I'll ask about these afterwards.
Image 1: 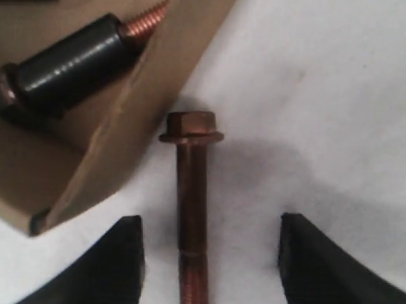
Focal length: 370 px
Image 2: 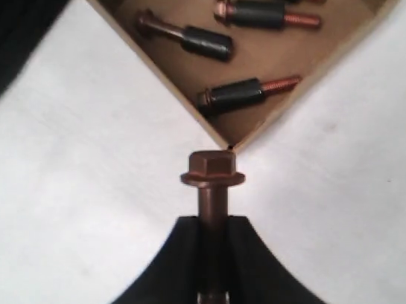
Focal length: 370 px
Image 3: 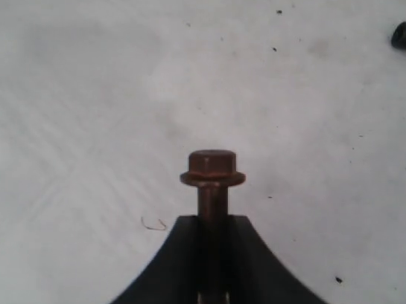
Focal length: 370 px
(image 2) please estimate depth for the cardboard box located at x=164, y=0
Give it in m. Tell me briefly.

Looks like 0.337 m.

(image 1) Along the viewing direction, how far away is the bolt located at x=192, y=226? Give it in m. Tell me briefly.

0.125 m, roughly.

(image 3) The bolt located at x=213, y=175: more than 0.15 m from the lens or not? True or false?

false

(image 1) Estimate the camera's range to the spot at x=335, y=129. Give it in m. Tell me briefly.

I'd estimate 0.126 m.

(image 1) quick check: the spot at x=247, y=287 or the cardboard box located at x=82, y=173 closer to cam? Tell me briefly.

The cardboard box located at x=82, y=173.

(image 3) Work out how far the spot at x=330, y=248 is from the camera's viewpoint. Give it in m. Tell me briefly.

Roughly 0.211 m.

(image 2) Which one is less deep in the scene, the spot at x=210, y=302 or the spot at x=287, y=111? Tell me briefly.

The spot at x=210, y=302 is nearer.

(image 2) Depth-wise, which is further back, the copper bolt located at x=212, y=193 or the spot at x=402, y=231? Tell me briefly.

My answer is the spot at x=402, y=231.

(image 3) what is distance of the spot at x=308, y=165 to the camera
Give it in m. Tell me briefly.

Somewhere near 0.219 m.

